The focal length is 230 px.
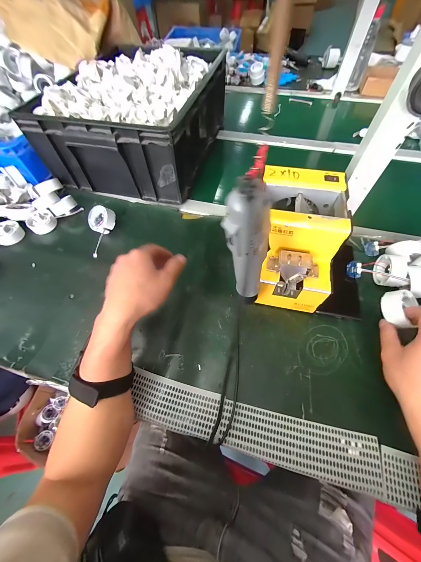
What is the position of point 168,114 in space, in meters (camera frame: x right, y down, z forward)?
(-0.091, -0.358, 0.485)

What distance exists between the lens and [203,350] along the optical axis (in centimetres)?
35.8

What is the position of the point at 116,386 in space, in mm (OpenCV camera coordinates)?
(-117, 132, 281)

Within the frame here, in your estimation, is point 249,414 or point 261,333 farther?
point 261,333

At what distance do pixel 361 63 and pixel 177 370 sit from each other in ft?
3.735

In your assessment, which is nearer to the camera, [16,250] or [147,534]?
[147,534]

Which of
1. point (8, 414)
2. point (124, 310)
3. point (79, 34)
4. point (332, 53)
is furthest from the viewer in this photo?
point (332, 53)

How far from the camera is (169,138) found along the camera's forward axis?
40.8cm

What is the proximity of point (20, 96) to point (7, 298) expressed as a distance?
0.600m

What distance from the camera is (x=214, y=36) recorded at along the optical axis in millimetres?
1669

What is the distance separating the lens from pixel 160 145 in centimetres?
41.9

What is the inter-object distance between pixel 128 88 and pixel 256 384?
26.03 inches

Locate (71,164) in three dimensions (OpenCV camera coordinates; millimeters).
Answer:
(-322, -268, 521)

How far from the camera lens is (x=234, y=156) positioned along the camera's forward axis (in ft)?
2.761

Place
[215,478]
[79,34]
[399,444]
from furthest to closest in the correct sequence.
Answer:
[79,34], [215,478], [399,444]

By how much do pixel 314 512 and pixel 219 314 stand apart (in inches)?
15.04

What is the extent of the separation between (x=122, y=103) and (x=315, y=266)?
1.667ft

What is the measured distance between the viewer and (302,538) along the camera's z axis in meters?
0.364

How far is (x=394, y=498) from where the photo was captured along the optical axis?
26.0cm

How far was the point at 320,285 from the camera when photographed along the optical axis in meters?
0.329

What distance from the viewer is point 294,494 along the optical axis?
0.425 m

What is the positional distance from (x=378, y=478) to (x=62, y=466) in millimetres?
370

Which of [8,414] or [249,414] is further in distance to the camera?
[8,414]
